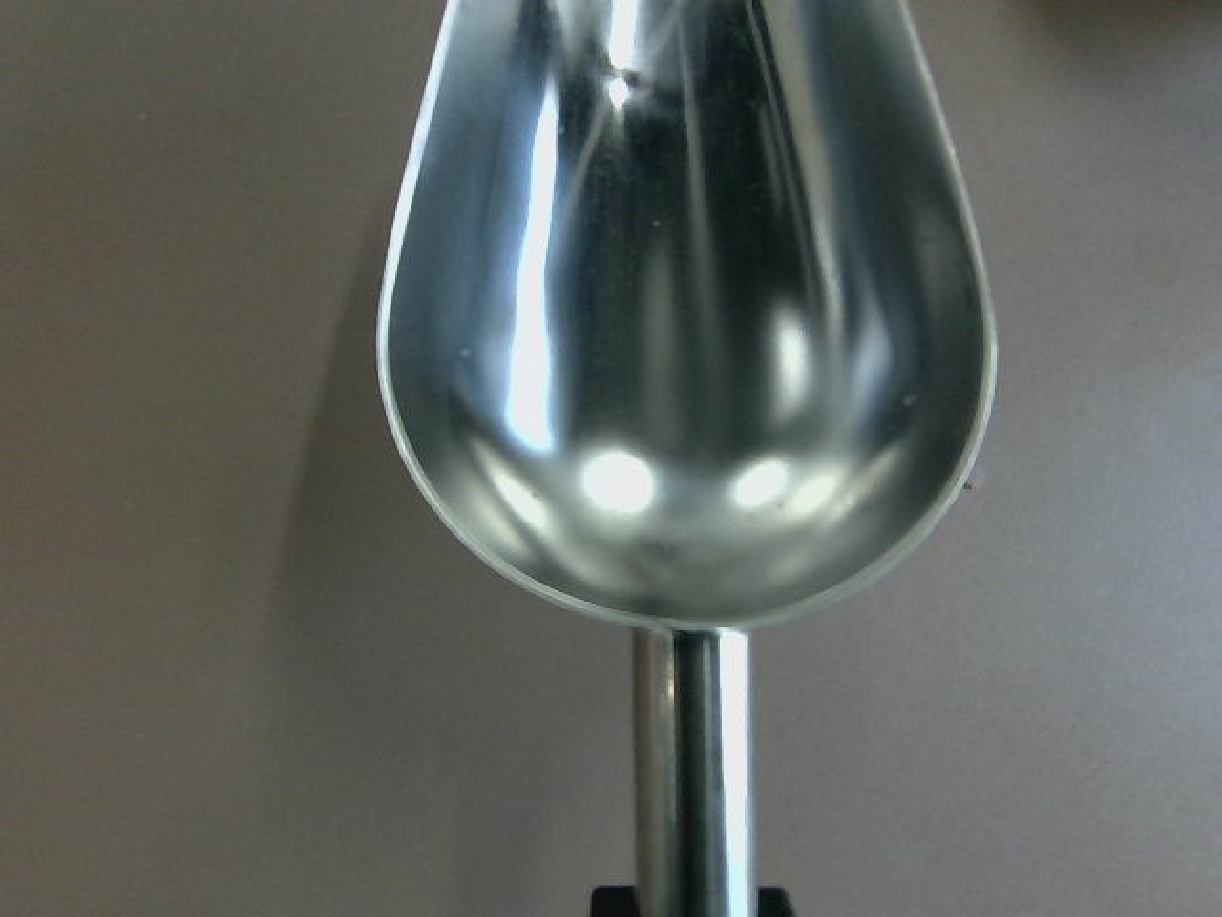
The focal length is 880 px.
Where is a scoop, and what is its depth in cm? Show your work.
Location: (684, 325)
Edges: (405, 458), (972, 458)
Size in pixels = 972 - 405 = 567 px
Actual size: about 8.8 cm
Depth = focal length * actual size / size in pixels = 880 * 8.8 / 567 = 13.7 cm
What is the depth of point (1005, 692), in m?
0.233
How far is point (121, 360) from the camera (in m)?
0.211
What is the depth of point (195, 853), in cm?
20.2
